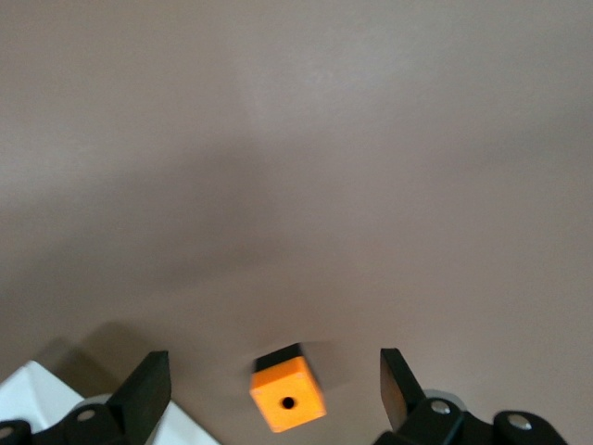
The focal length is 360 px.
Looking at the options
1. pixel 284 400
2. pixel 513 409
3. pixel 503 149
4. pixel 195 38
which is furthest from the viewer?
pixel 513 409

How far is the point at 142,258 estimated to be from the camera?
46.8 centimetres

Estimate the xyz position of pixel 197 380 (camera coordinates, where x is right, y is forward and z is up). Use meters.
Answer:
(-0.149, 0.527, -0.231)

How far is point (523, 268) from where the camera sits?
49.6 cm

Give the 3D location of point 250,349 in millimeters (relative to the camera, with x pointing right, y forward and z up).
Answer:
(-70, 516, -182)

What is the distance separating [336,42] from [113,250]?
376mm

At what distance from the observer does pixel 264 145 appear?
1.417 feet

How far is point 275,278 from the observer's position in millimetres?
485

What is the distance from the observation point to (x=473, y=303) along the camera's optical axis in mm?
510

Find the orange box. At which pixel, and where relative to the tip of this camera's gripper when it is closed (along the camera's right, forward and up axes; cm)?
(288, 400), offset (-0.3, 32.0, -17.9)

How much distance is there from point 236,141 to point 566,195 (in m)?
0.432

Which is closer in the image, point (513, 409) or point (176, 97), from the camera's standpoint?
point (176, 97)

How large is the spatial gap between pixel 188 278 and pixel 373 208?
10.30 inches

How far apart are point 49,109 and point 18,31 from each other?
3.22 inches

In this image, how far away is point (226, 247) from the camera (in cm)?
46.9

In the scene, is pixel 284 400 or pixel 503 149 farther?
pixel 284 400

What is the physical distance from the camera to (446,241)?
0.479 m

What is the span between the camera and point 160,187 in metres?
0.442
